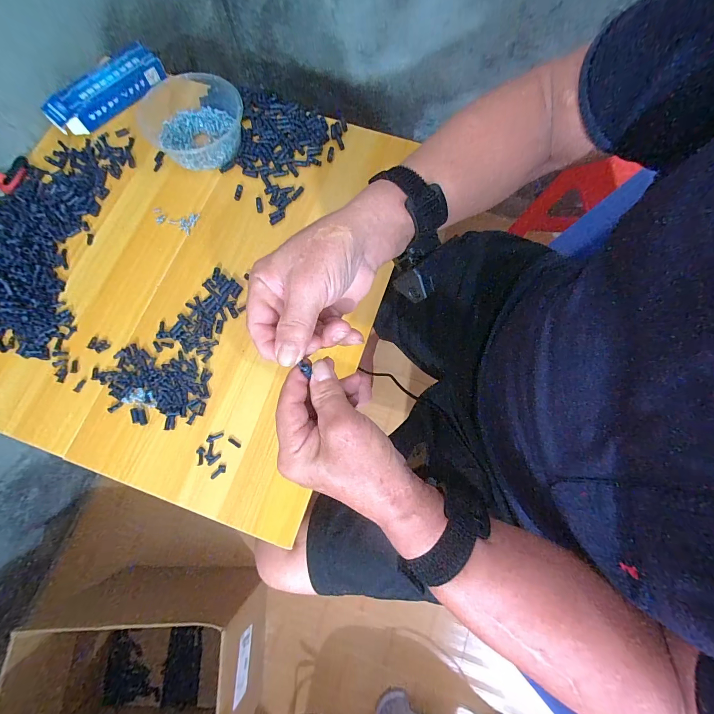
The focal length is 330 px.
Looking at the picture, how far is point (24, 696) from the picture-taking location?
0.619 meters

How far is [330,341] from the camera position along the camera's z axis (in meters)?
0.255

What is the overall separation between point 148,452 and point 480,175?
456mm

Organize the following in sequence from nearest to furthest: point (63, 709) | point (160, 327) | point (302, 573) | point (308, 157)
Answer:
point (302, 573), point (160, 327), point (308, 157), point (63, 709)

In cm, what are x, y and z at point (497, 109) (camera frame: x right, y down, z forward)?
(11.2, -19.8, 26.2)

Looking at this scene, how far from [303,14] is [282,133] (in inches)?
16.46

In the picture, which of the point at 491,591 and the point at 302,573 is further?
the point at 302,573

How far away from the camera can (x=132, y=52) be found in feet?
1.614

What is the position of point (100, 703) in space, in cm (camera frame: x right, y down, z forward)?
(-52.1, 70.5, 66.8)

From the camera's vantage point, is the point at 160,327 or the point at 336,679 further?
the point at 336,679

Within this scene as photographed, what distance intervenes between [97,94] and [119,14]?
8.46 inches

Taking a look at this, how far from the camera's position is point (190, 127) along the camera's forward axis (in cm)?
49.7

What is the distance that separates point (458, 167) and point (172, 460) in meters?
0.428

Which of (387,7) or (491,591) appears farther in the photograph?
(387,7)

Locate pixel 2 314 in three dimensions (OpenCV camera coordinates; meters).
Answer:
(-0.463, -0.056, 0.429)

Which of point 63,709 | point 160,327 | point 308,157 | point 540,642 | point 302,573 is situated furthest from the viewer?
point 63,709

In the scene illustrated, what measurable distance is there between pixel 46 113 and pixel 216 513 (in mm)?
624

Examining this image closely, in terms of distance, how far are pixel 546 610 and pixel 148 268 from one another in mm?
550

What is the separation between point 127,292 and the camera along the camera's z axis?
44.2cm

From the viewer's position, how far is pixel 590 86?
0.231m

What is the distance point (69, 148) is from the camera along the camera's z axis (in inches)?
19.56

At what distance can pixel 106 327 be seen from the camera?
43.1 cm

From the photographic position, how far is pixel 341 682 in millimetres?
776
